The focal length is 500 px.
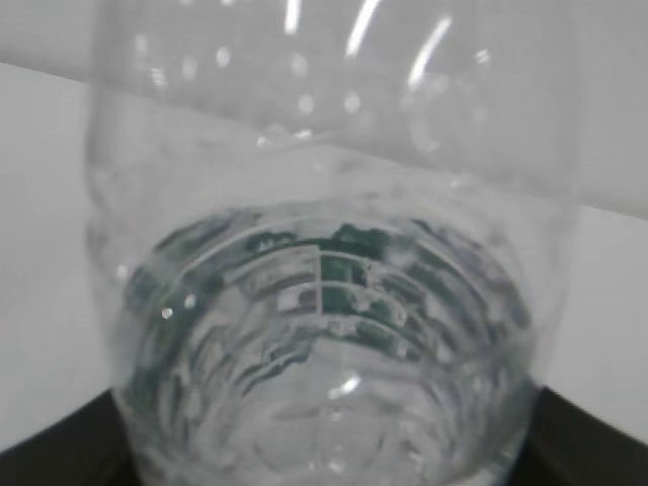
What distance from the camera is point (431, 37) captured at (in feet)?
1.344

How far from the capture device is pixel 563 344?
0.915 ft

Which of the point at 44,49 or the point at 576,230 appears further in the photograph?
the point at 44,49

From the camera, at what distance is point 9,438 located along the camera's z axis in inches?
8.47

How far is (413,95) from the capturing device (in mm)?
434

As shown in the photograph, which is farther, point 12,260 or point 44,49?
point 44,49

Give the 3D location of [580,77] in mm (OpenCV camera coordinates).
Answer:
(191, -111, 377)

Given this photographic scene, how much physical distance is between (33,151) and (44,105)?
0.113 meters

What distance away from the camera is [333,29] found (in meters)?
0.440

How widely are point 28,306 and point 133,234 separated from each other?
7.6 centimetres

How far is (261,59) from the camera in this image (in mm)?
473

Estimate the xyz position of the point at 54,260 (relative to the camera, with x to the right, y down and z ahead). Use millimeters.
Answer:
(-173, 22, 318)

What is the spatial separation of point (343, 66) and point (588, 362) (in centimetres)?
31.0

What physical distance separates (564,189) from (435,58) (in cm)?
15.6

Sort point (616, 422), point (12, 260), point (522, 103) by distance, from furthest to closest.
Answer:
point (522, 103) → point (12, 260) → point (616, 422)

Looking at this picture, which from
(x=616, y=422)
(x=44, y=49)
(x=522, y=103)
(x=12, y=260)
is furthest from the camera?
(x=44, y=49)

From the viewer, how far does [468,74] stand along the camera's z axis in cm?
41.1

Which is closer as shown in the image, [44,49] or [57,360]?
[57,360]

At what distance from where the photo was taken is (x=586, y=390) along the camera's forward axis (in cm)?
25.3

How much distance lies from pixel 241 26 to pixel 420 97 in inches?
7.23

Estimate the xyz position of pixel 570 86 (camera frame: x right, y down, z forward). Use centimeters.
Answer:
(18.7, -10.6, 38.4)

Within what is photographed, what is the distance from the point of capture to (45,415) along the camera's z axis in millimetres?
226

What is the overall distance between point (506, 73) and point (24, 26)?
0.561 meters
